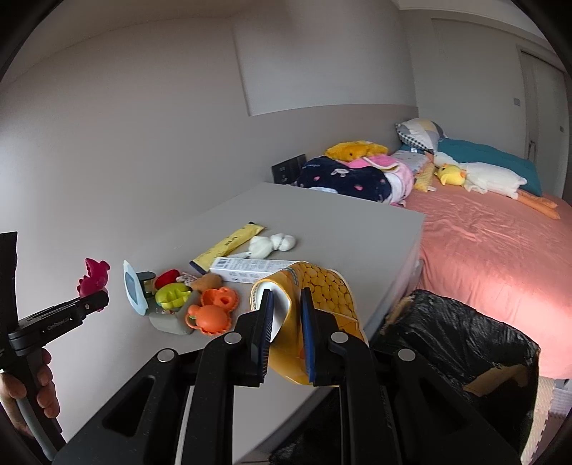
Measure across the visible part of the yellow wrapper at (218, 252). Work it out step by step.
Actual size ~ 14.2 cm
Opposite edges: (195, 269), (260, 225)
Size in the image = sqrt((260 - 195)**2 + (269 - 225)**2) = 78 px
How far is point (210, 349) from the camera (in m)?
0.07
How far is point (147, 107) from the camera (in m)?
0.36
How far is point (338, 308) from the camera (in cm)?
13.7
